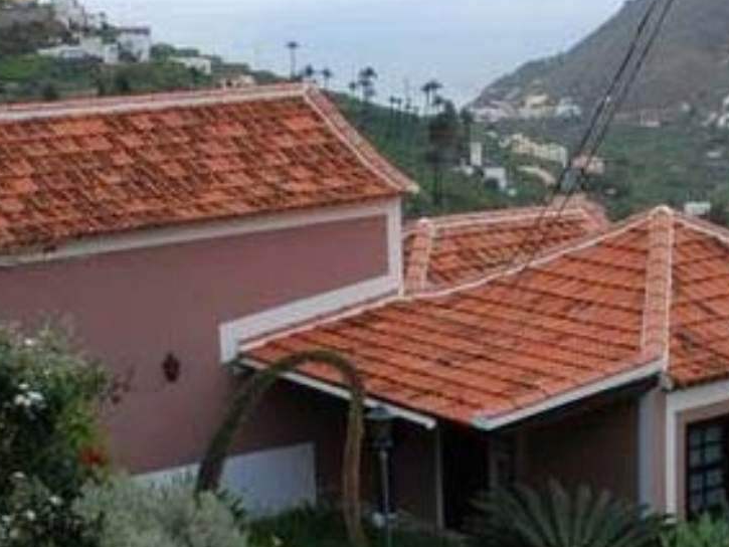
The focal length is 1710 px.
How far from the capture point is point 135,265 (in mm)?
16643

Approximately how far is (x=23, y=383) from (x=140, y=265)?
9712 millimetres

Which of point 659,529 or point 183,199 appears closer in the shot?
point 659,529

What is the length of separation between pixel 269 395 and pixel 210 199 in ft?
6.93

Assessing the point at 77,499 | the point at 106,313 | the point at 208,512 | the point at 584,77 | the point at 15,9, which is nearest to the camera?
the point at 77,499

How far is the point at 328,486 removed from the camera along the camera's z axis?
17979mm

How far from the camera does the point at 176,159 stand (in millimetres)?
17588

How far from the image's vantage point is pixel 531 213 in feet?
66.5

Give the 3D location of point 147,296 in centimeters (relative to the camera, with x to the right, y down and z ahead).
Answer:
(-205, 22, 1676)

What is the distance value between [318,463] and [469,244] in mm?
3206

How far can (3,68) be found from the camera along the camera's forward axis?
42272 millimetres

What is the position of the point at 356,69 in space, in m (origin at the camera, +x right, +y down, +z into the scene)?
(-0.21, -6.43, 55.02)

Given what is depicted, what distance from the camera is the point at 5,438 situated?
7107 millimetres

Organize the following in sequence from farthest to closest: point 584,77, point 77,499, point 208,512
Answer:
1. point 584,77
2. point 208,512
3. point 77,499

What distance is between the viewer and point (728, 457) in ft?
50.8

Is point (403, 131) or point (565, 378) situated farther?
point (403, 131)

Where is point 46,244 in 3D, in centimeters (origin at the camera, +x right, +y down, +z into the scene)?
(-283, -25, 1595)

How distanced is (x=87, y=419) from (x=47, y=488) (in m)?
0.32

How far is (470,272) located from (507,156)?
30408 mm

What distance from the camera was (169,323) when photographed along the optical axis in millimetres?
16928

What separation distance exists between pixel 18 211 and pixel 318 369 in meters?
3.13

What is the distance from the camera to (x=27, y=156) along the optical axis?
17.1 m

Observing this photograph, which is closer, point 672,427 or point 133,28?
point 672,427
